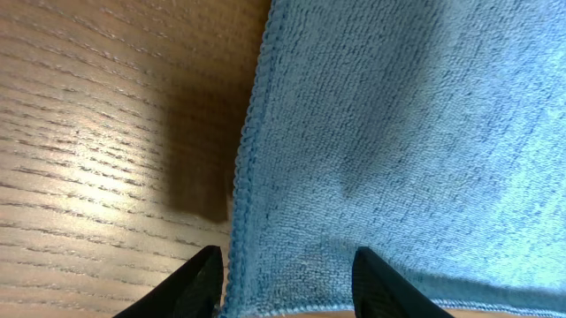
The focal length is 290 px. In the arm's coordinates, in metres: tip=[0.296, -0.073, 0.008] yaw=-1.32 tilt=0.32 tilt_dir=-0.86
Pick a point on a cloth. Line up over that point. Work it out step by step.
Cloth: at (398, 132)
Where the gripper would land: (274, 242)
Error right in the picture: about 0.050 m
Error up in the picture: about 0.038 m
Picture right, in the arm's axes = (cos(yaw), sin(yaw)) = (cos(-1.32), sin(-1.32)) = (0.248, -0.969)
Picture up, in the arm's axes = (-sin(yaw), cos(yaw)) = (0.969, 0.248)
Move = error right * picture right + error up * picture up = 0.050 * (0.248, -0.969) + 0.038 * (0.969, 0.248) = (0.049, -0.039) m
Goal = tip + move = (0.296, -0.073) + (0.049, -0.039) = (0.345, -0.112) m
Length of the move = sqrt(0.049^2 + (-0.039)^2) = 0.063 m
Already lined up (within 0.02 m)? 0.063 >= 0.02, so no
